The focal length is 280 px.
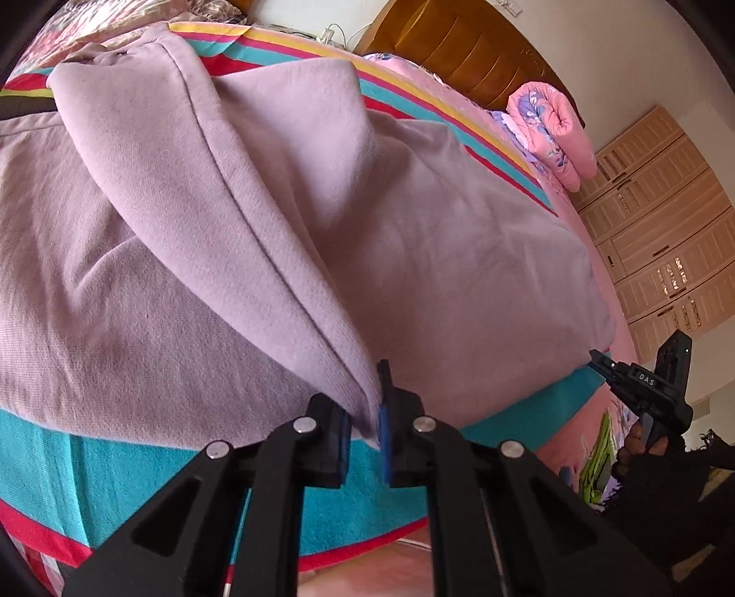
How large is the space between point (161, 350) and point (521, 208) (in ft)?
1.28

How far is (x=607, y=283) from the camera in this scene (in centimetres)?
120.2

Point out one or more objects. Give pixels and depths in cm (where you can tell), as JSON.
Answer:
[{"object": "rolled pink quilt", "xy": [556, 129], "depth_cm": 100.4}, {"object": "wooden headboard", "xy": [464, 51]}, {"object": "striped blanket", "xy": [115, 464]}]

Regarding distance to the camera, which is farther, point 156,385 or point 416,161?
point 416,161

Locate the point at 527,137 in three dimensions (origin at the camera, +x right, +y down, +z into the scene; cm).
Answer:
(87.4, -89.0, 116.1)

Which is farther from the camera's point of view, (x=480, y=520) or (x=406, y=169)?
(x=406, y=169)

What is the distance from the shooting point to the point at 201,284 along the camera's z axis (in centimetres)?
9.4

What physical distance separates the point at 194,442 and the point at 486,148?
53.0 cm

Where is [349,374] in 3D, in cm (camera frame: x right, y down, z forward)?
(-0.6, 2.5, 9.6)

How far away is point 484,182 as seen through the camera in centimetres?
28.6

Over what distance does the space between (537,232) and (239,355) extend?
13.57 inches

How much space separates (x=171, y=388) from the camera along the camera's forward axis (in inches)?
3.34

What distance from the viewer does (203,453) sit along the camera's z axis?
0.06m

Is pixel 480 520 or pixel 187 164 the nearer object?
pixel 480 520

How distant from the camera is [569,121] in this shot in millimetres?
939

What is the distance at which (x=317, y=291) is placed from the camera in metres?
0.10

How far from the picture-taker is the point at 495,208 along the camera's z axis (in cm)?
26.9

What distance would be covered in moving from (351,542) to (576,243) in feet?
1.52
